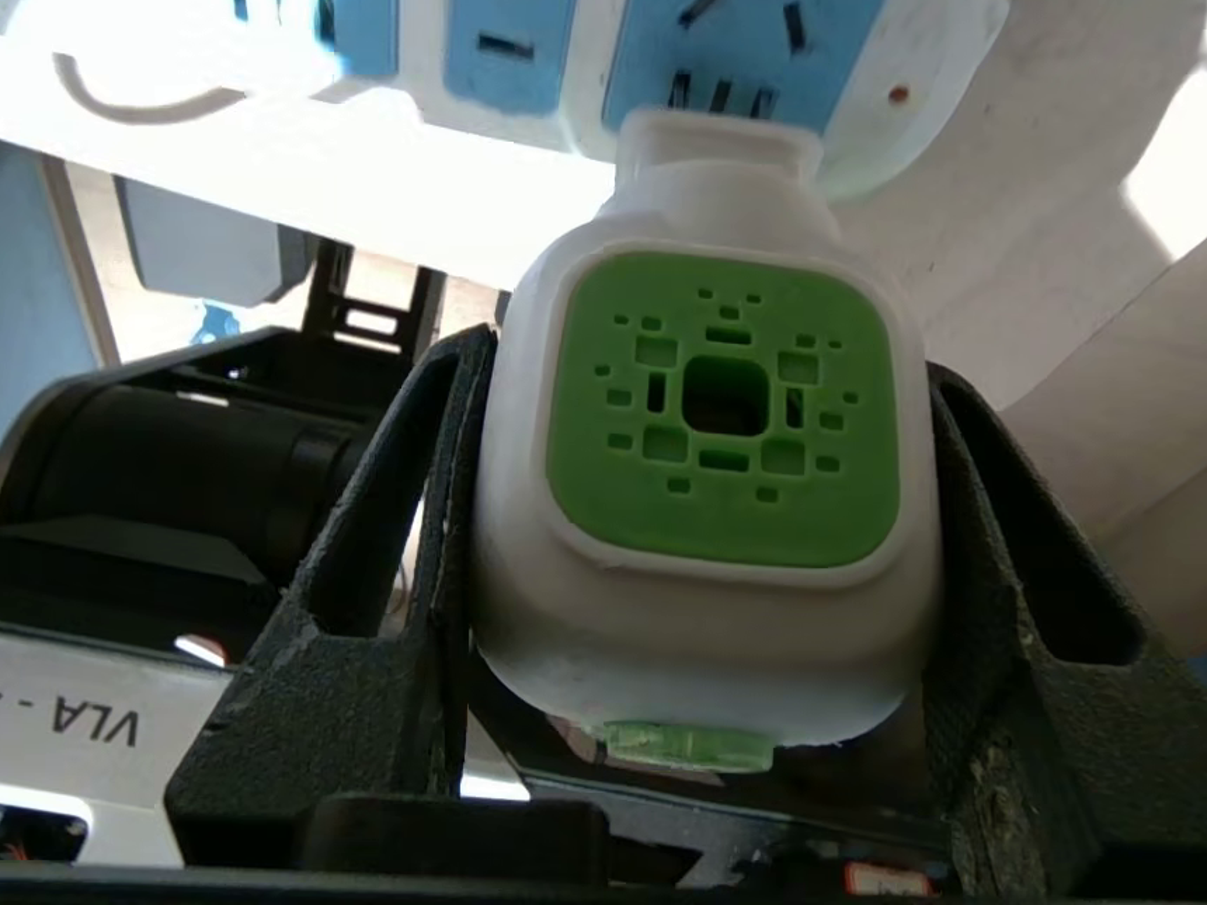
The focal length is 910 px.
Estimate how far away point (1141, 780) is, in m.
0.078
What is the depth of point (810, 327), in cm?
10.9
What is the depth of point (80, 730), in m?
0.340
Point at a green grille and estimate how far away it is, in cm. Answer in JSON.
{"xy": [724, 401], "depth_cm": 10.8}
